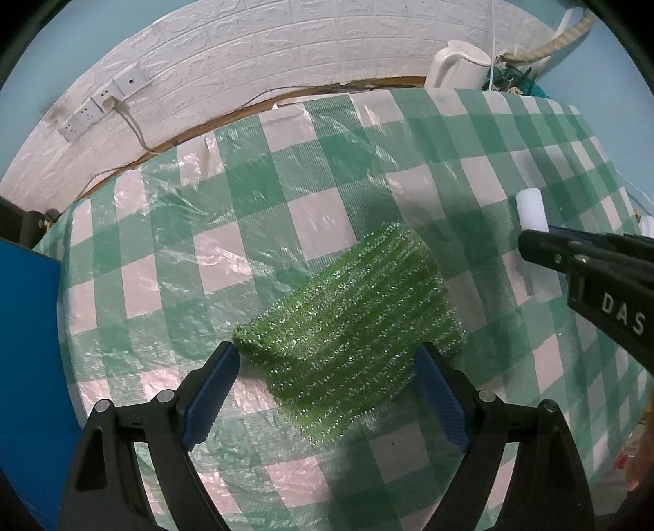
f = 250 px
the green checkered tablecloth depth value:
0.129 metres
